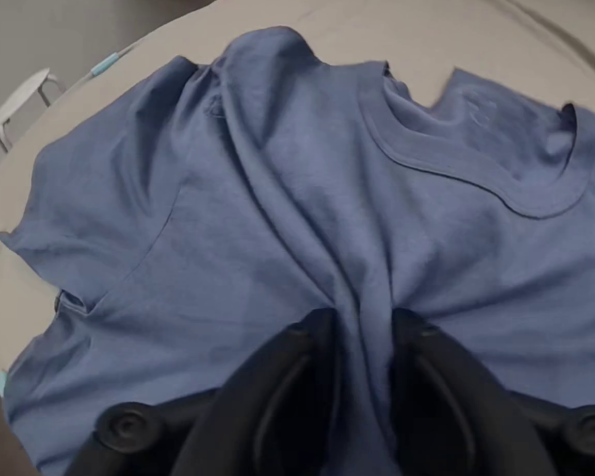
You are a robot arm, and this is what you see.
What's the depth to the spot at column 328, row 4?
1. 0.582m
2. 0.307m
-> 2
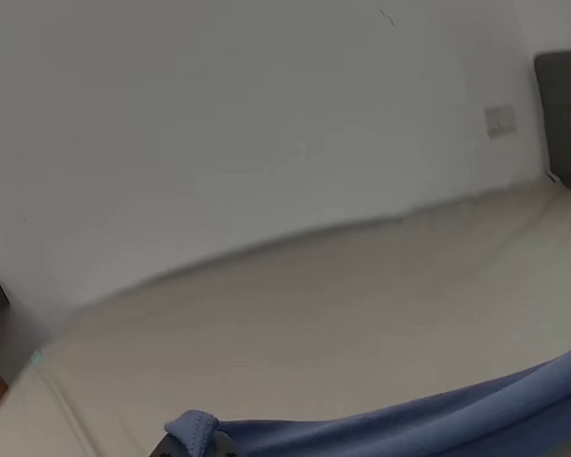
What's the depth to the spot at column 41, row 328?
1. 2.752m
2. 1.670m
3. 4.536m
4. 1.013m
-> 4
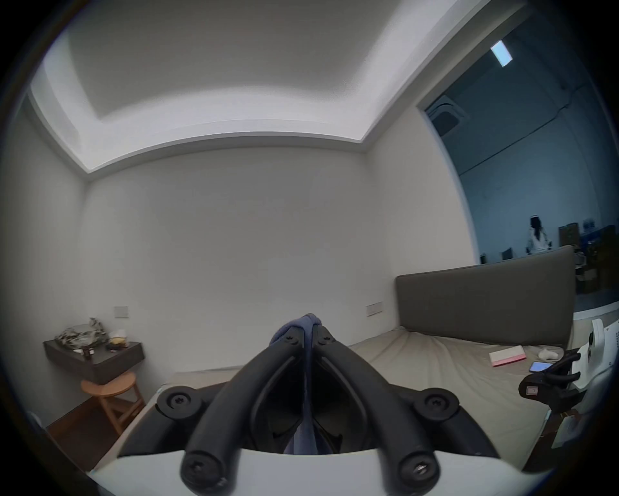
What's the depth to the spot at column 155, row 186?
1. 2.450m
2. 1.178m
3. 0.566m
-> 2
